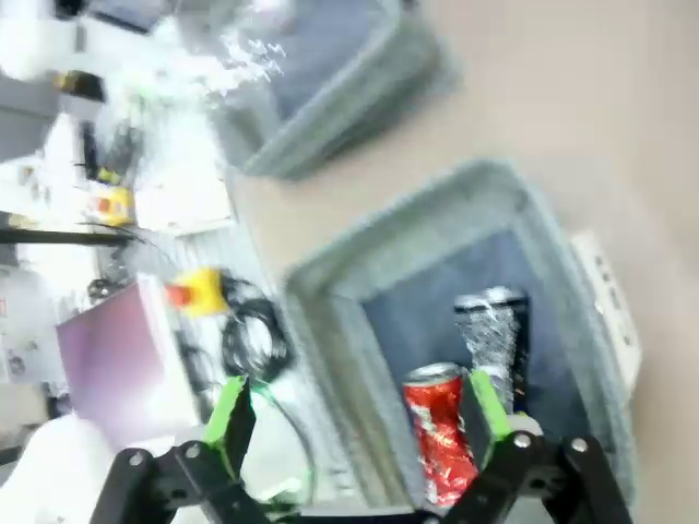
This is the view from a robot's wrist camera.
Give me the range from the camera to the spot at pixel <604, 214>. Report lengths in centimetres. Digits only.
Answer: 26.9
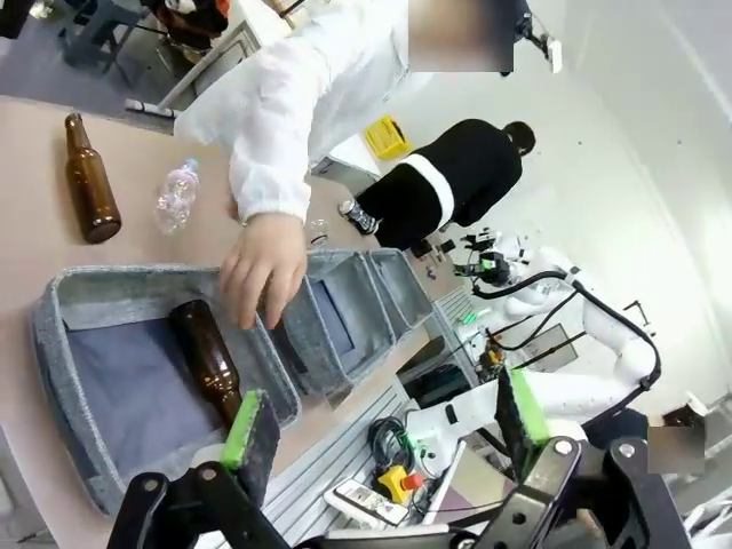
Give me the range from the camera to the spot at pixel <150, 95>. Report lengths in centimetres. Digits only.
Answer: 204.4
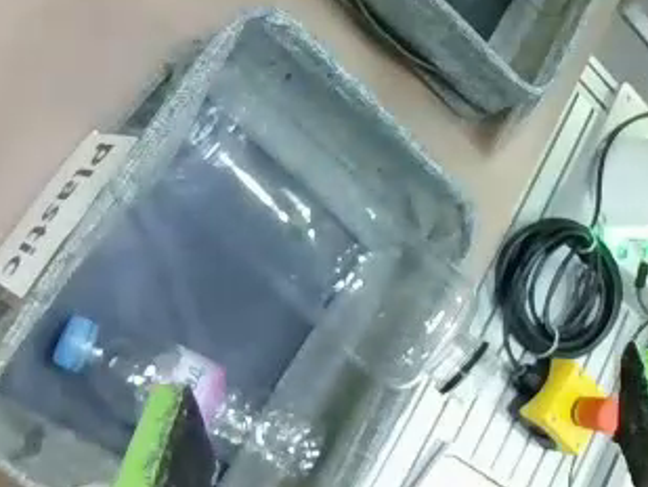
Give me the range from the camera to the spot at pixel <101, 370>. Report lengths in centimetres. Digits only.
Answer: 44.9
